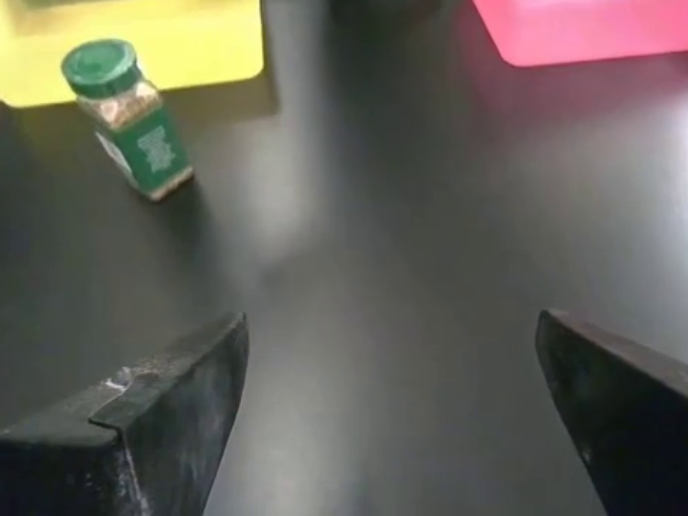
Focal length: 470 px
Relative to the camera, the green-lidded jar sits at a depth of 29.1 centimeters.
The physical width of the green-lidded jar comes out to 4.9 centimeters.
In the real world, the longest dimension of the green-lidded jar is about 10.9 centimeters.
